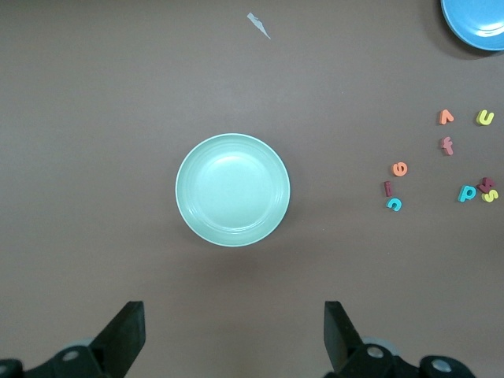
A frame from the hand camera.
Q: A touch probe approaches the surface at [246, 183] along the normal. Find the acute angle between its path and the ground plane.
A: around 88°
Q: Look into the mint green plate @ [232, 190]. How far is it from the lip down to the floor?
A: around 2.0 cm
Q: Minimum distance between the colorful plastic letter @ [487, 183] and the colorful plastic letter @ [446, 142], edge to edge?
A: around 7.9 cm
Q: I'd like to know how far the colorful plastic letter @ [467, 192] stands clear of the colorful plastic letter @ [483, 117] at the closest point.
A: around 11.0 cm
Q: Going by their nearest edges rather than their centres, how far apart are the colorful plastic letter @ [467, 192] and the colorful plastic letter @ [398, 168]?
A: around 11.0 cm
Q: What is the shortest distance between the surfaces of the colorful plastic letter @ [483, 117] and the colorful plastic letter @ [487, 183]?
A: around 9.5 cm
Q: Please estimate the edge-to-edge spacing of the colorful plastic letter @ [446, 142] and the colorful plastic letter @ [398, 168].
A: around 7.1 cm
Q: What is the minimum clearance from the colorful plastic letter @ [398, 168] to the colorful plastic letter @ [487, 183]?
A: around 13.7 cm
